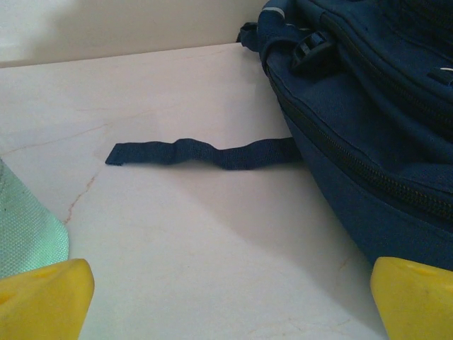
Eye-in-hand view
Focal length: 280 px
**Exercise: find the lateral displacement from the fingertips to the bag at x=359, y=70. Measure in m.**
right 0.080 m

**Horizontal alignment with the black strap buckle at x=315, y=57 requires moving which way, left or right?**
right

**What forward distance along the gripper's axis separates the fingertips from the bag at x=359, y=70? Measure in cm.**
around 11.3 cm

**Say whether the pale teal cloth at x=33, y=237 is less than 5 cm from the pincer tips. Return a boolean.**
false

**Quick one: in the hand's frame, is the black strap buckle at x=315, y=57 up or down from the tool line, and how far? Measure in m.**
up 0.058 m

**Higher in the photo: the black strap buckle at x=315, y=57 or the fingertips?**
the black strap buckle at x=315, y=57

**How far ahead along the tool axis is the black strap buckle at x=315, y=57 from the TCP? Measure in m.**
around 0.159 m

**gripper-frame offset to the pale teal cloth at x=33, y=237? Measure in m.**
left 0.103 m; down 0.022 m; forward 0.044 m

